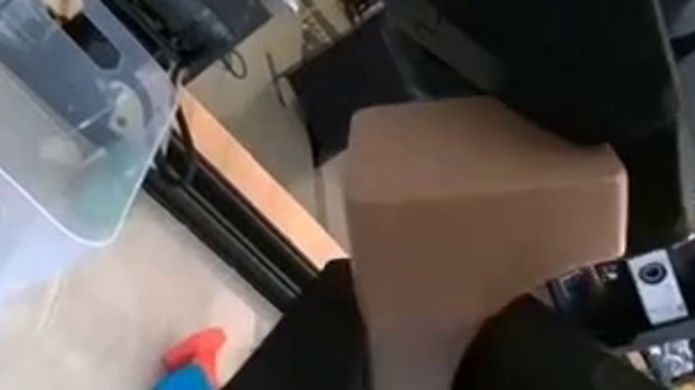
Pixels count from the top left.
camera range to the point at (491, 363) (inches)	3.1
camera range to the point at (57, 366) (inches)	14.7
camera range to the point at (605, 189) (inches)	3.4
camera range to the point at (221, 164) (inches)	26.5
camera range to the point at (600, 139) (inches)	3.6
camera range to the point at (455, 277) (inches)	3.4
